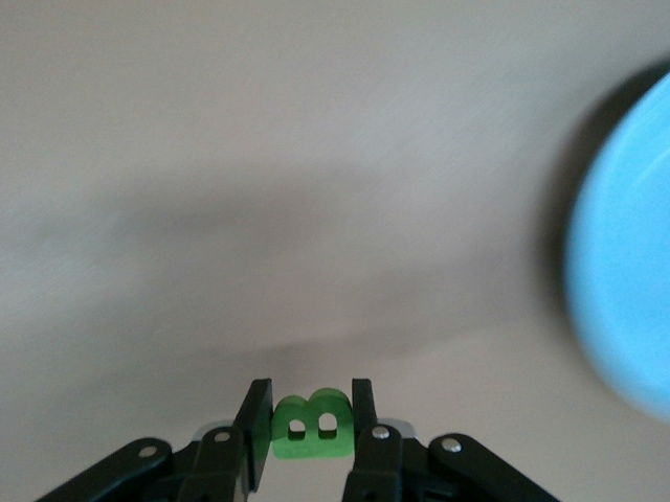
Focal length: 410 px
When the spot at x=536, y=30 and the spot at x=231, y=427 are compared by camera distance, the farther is the spot at x=536, y=30.
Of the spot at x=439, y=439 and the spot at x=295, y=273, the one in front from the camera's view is the spot at x=439, y=439.
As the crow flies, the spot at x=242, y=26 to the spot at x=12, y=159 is 5.1 inches.
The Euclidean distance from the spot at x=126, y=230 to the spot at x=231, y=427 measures 5.1 inches.
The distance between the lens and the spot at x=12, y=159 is 7.7 inches.
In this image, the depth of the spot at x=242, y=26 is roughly 7.5 inches.
